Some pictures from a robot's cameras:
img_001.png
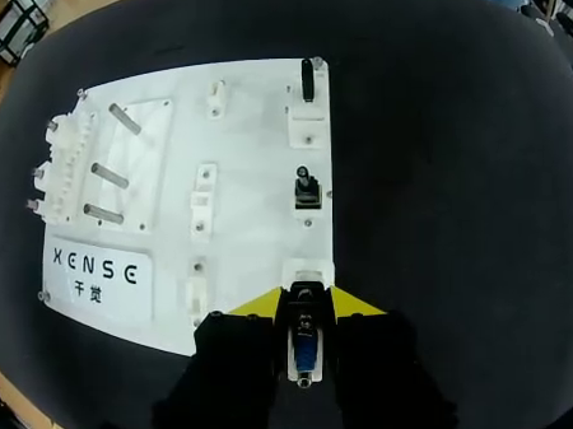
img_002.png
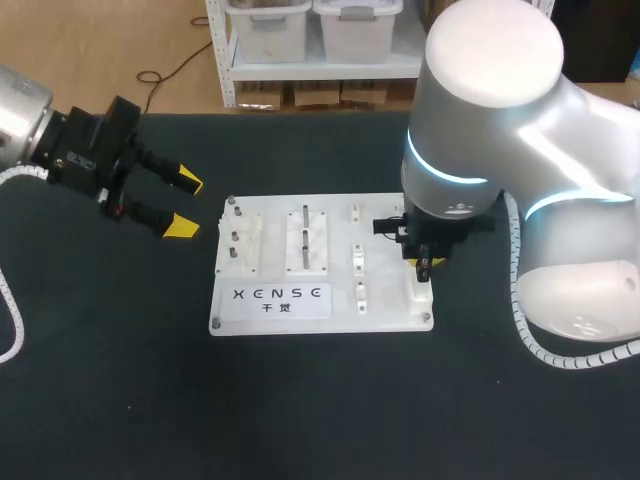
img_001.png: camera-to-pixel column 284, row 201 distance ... 19.0 cm
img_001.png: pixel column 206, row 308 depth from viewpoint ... 17.9 cm
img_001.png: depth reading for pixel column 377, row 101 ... 20.8 cm
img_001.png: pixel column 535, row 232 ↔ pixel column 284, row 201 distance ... 23.4 cm
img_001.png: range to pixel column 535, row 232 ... 17.1 cm
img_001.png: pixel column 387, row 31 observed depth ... 22.6 cm
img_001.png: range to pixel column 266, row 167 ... 19.7 cm
